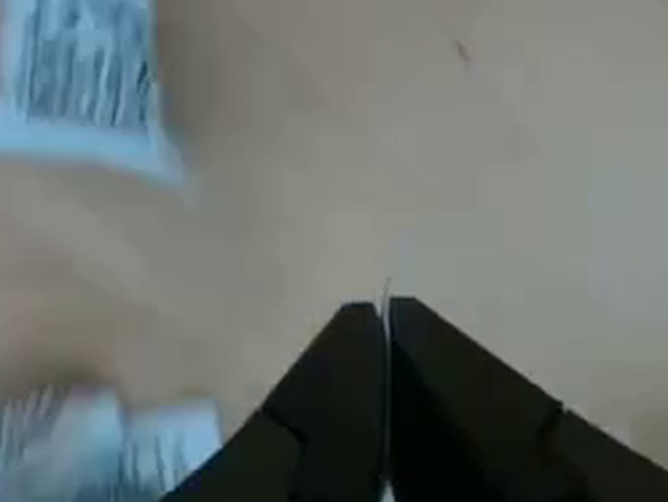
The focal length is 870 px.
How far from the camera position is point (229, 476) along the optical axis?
0.063 meters

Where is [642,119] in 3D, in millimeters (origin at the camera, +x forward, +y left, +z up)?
(143, -51, 22)

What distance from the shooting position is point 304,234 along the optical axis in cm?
14.5

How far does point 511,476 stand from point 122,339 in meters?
0.099

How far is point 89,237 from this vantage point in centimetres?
13.7

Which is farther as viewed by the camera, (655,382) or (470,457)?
(655,382)

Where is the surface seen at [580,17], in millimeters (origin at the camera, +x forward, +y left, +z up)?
(131, -37, 36)

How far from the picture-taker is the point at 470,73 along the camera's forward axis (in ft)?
0.437

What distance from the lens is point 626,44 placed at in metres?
0.135

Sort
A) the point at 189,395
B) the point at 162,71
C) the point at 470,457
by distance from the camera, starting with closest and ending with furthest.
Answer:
1. the point at 470,457
2. the point at 162,71
3. the point at 189,395

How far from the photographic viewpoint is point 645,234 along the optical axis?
0.158 meters

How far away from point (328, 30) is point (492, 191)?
0.135 ft

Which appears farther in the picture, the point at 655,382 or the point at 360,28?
the point at 655,382

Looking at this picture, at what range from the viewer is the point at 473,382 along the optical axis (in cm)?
8.1

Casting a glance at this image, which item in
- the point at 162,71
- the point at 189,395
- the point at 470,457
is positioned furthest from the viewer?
the point at 189,395

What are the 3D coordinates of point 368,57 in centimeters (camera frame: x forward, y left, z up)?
(12.8, -0.5, 2.9)

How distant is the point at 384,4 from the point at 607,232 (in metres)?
0.061

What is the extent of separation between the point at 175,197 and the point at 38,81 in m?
0.028

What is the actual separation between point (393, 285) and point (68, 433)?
2.49 inches

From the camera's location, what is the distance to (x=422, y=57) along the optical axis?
13.0 cm

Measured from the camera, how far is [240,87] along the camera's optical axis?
127 mm

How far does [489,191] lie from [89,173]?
2.57 inches
